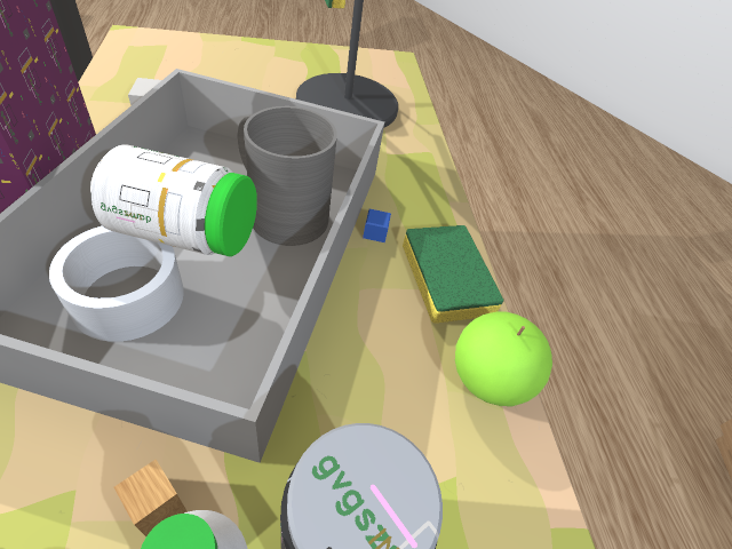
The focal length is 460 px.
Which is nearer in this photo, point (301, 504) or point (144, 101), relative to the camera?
point (301, 504)

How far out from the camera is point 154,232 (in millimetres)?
365

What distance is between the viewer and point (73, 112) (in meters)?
0.487

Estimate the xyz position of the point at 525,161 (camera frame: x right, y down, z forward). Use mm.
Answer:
(704, -497, 2045)

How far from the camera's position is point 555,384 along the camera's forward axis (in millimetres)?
1316

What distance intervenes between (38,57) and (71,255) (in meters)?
0.186

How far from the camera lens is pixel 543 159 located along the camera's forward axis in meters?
2.077

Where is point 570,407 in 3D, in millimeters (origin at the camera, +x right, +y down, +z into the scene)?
(561, 366, 1274)

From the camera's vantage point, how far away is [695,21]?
6.622 feet

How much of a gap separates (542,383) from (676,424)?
1.212m

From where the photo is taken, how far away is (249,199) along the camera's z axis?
1.284ft

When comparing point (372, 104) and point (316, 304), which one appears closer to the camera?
point (316, 304)

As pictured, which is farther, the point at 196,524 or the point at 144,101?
the point at 144,101

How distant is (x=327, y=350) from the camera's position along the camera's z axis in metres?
0.419

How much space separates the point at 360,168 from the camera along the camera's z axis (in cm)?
47.7

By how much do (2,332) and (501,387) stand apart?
0.410 metres

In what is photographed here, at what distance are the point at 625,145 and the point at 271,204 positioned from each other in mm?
2322

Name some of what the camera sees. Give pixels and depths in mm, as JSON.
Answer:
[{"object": "block", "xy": [149, 498], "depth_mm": 287}, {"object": "sponge", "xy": [451, 273], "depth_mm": 465}, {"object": "jar", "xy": [174, 200], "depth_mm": 349}]
